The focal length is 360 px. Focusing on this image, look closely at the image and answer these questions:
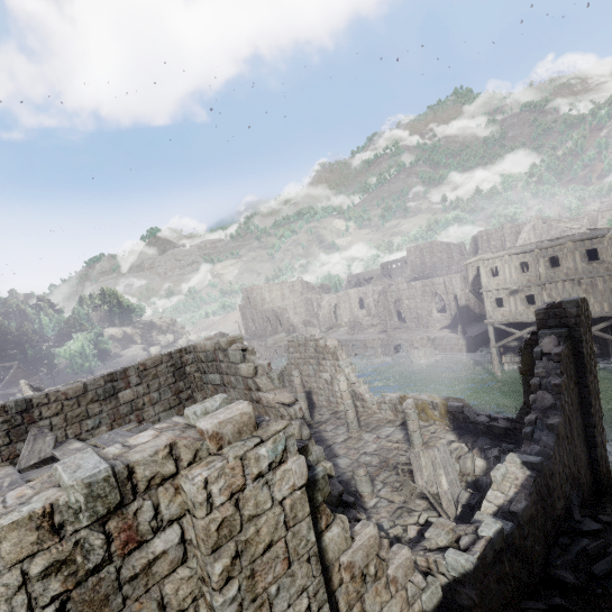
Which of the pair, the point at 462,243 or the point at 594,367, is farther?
the point at 462,243

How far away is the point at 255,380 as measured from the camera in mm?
10948

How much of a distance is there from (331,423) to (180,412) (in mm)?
10207

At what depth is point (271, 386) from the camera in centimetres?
1098

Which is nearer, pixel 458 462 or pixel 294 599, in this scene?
pixel 294 599

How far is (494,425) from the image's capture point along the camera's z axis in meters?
15.8

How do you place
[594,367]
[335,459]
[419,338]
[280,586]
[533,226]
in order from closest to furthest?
[280,586] < [594,367] < [335,459] < [419,338] < [533,226]

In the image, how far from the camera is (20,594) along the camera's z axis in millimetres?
2595

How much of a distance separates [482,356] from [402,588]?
1431 inches

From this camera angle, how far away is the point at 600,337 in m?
28.8

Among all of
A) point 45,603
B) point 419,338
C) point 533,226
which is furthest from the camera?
point 533,226

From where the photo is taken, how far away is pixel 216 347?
12.3m

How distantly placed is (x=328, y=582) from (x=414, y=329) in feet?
161

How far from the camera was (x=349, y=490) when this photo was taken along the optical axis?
14.0 meters

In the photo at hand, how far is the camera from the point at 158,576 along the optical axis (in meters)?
3.25

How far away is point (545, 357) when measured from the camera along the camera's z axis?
12.4m

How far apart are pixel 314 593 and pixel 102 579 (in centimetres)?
235

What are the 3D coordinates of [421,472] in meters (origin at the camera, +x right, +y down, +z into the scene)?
(4.26, 6.20, 13.44)

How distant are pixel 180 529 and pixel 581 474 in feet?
45.7

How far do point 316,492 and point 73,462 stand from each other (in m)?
2.79

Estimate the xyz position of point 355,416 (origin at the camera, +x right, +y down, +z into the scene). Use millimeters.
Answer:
(2513, 5739, 18646)

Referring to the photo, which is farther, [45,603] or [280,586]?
[280,586]

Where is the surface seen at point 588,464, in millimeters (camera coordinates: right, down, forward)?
(9913, 5598, 12965)
